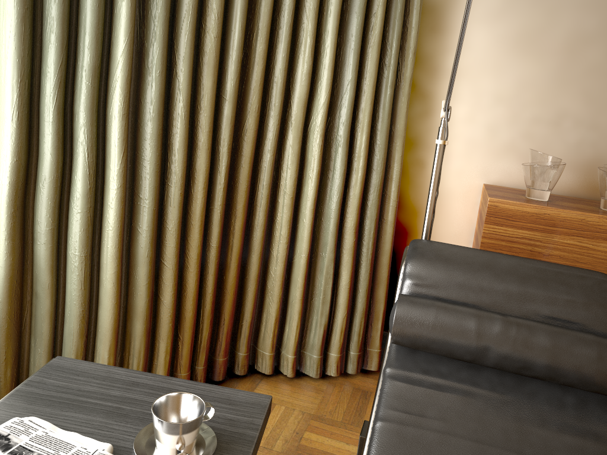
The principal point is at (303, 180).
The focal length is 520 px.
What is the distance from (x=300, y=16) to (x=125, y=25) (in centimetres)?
66

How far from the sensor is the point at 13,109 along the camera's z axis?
59.6 inches

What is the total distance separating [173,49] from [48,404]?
1.11 metres

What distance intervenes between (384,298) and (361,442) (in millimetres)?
981

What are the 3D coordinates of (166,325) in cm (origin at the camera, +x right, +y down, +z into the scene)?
(-48, 51, 185)

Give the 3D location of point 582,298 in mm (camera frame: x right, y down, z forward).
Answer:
(725, 307, 1362)

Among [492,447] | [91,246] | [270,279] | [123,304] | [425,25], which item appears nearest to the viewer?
[492,447]

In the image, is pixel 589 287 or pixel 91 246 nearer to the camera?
pixel 589 287

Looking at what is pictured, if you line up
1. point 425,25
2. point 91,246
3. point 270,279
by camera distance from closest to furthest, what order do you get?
point 91,246
point 270,279
point 425,25

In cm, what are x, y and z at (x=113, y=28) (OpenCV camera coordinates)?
(-58, -47, 161)

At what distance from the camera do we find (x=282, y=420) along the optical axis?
1931 mm

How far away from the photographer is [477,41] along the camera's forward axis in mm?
2305

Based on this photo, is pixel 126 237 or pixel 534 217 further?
pixel 534 217

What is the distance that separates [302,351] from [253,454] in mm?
1276

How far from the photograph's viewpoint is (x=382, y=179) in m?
2.20

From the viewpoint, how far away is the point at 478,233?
84.5 inches

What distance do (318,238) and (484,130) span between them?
896 millimetres

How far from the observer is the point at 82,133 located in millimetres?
1600

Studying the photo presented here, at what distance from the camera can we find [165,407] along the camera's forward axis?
99 cm

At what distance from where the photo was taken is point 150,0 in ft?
5.39

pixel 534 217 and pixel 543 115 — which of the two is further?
pixel 543 115

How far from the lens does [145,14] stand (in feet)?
5.44

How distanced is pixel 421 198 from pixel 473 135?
37 cm
